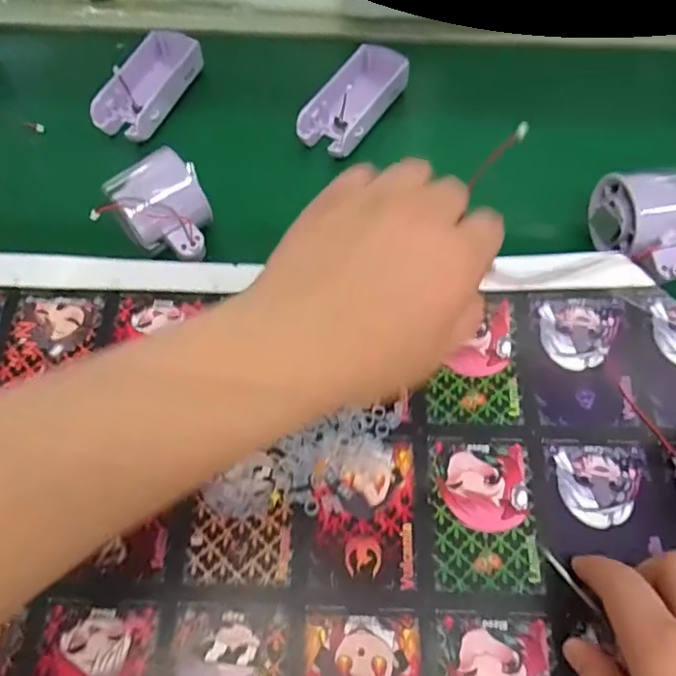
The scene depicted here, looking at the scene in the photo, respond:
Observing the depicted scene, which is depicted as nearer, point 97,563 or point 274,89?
point 97,563

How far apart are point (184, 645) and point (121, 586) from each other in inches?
1.79

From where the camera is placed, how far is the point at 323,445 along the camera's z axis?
0.33 meters

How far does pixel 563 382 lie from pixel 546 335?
0.03 meters

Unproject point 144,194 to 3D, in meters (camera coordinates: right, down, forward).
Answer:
(-0.129, -0.095, 0.375)

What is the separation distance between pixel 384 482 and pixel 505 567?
77 mm

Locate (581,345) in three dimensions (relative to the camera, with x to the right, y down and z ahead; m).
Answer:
(0.151, 0.004, 0.348)

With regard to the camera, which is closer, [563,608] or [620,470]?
[563,608]

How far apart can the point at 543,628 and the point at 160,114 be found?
0.45m

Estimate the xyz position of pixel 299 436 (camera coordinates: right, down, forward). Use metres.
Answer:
(-0.022, 0.057, 0.330)

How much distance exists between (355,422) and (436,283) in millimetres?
144

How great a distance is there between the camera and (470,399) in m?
0.34

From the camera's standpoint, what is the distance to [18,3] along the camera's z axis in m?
0.55

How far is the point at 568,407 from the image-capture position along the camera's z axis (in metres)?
0.34

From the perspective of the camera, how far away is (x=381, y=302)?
0.20m

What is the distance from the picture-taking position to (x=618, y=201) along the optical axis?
0.37m

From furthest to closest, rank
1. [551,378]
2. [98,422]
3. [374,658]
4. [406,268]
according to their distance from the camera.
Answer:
[551,378] → [374,658] → [406,268] → [98,422]

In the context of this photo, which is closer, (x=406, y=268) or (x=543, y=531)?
(x=406, y=268)

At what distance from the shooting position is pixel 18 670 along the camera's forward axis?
27.9 centimetres

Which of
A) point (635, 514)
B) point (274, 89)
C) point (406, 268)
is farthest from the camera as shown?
point (274, 89)

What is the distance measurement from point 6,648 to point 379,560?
0.631 ft

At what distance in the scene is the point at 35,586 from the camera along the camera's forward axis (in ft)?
0.55

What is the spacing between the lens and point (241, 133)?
1.812 feet
